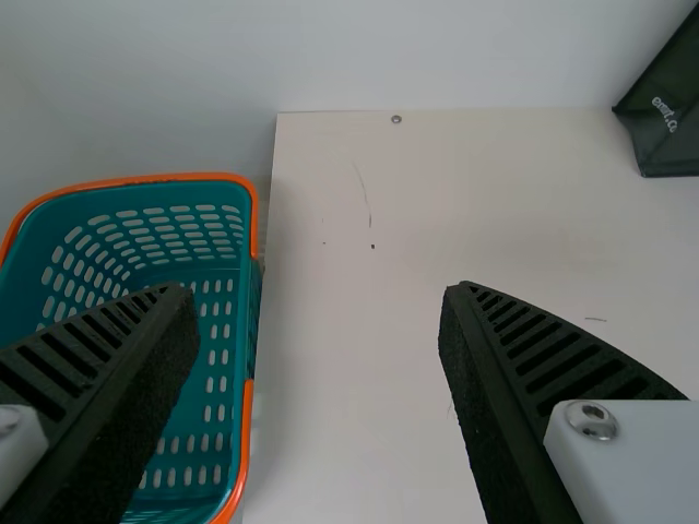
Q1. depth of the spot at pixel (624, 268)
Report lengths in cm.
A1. It's about 47.4 cm away.

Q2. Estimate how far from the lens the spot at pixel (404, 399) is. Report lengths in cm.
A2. About 41.5 cm.

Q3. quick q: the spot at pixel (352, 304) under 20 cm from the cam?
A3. No.

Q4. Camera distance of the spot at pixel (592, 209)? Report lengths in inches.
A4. Looks like 20.0 in.

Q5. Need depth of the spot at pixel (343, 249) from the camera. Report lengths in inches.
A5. 19.2 in.

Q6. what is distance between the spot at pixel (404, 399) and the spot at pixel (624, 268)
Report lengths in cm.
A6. Close to 29.0 cm.

